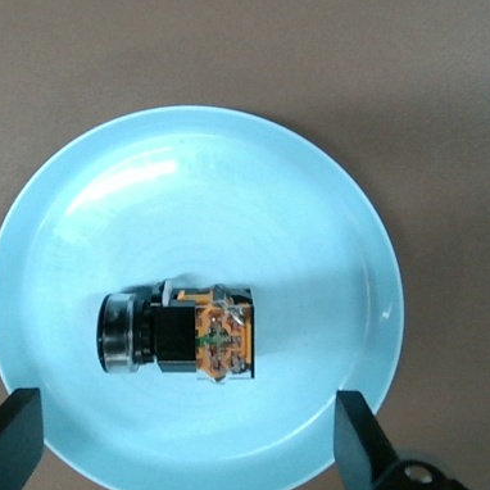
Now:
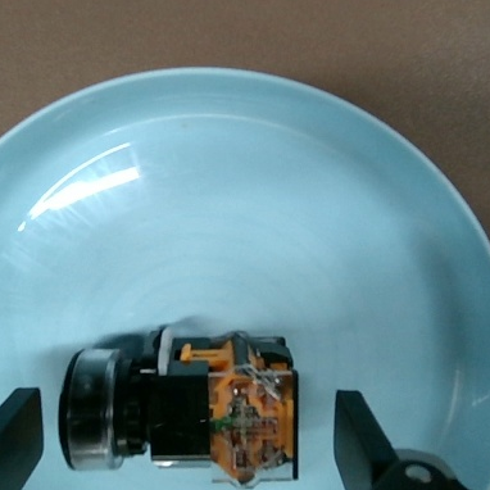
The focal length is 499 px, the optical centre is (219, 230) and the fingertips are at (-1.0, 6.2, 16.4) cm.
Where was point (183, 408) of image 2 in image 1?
[179, 331]
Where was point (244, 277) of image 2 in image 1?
[223, 247]
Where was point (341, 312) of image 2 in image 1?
[290, 271]
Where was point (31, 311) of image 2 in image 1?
[74, 268]
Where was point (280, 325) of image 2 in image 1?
[247, 280]
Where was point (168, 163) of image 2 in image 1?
[171, 167]
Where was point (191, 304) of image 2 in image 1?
[186, 264]
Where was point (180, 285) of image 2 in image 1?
[178, 251]
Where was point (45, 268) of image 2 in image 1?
[84, 239]
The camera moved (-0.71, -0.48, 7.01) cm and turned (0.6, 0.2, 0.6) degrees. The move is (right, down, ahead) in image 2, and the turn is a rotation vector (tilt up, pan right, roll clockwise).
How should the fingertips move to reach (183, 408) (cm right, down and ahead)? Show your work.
In image 1: (179, 331)
Lens distortion: small
With the camera's turn undone = (179, 331) rotated by (-0.6, -0.2, -0.6) degrees = (178, 337)
Disparity in y = 337 - 408 = -71 px
Pixels from centre = 337 - 230 = 107 px
Depth = (focal length * move down - pixels from centre * move ahead) / disparity = (499 * (-0.48) - 107 * 7.01) / (-71) = (-239.52 - 750.07) / (-71) = -989.59 / (-71) = 13.9 cm
Right of the camera = (x - centre x) * depth / focal length = (183 - 219) * 13.9 / 499 = -1.0 cm
Down from the camera = (y - centre y) * depth / focal length = (408 - 230) * 13.9 / 499 = 5.0 cm
From the fingertips = (right, down, depth) - fingertips = (-1.0, 5.0, 13.9) - (-1.0, 6.2, 16.4) = (0.0, -1.2, -2.5) cm
Would closing now pinch that exact spot? maybe
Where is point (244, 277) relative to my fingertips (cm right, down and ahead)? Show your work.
In image 1: (223, 247)
Lens distortion: small
With the camera's turn undone = (223, 247) rotated by (-0.6, -0.2, -0.6) degrees = (221, 252)
Disparity in y = 252 - 277 = -25 px
Pixels from centre = 252 - 230 = 22 px
Depth = (focal length * move down - pixels from centre * move ahead) / disparity = (499 * (-0.48) - 22 * 7.01) / (-25) = (-239.52 - 154.22) / (-25) = -393.74 / (-25) = 15.7 cm
Right of the camera = (x - centre x) * depth / focal length = (244 - 219) * 15.7 / 499 = 0.8 cm
Down from the camera = (y - centre y) * depth / focal length = (277 - 230) * 15.7 / 499 = 1.5 cm
From the fingertips = (right, down, depth) - fingertips = (0.8, 1.5, 15.7) - (-1.0, 6.2, 16.4) = (1.8, -4.7, -0.7) cm
Would closing now pinch that exact spot? no
